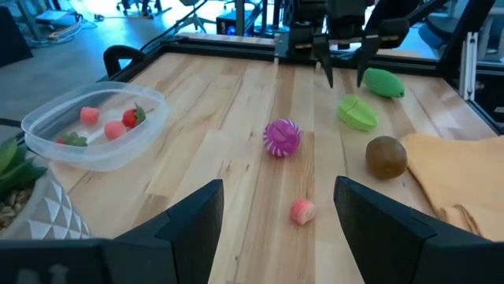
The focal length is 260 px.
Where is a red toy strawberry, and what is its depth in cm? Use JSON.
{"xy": [134, 115], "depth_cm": 39.9}
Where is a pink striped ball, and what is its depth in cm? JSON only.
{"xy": [282, 133], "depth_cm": 35.9}
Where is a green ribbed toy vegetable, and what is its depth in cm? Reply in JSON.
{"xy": [383, 83], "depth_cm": 52.3}
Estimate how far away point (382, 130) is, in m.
0.441
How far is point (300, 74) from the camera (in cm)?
61.2
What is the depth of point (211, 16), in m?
3.439
